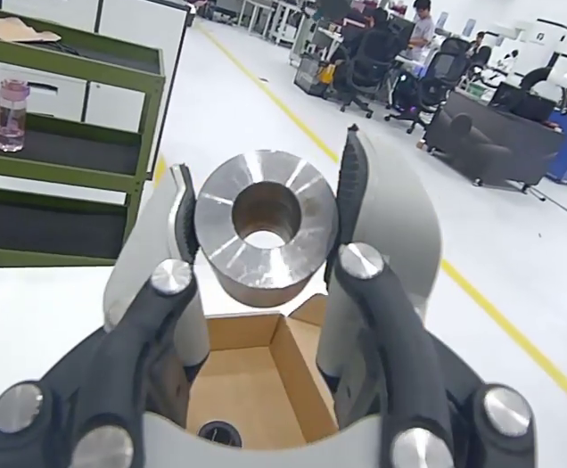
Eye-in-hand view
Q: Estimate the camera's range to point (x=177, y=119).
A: 8.8 feet
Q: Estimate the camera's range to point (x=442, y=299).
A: 6.0 feet
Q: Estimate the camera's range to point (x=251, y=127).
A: 9.5 feet
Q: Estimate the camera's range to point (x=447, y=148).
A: 11.0 feet
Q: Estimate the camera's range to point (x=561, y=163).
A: 11.6 feet
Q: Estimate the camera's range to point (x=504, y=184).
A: 11.0 feet
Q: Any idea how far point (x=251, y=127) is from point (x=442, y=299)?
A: 5.6 feet
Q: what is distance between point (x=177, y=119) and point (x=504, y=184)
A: 8.4 feet
